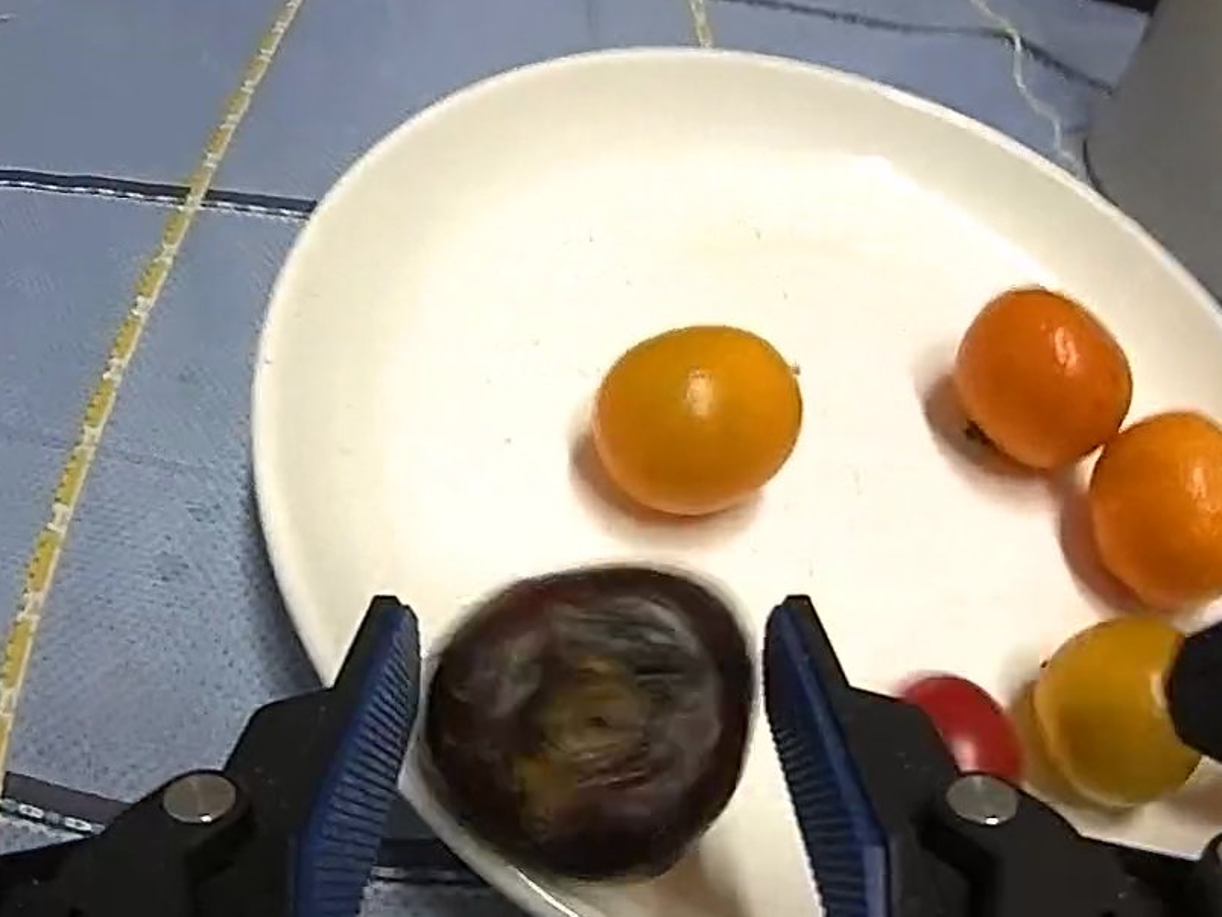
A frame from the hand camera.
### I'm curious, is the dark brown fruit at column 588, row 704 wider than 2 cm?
Yes.

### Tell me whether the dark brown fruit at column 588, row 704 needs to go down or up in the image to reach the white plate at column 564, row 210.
Up.

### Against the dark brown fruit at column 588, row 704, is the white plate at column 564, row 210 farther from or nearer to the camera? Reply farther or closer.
Farther.

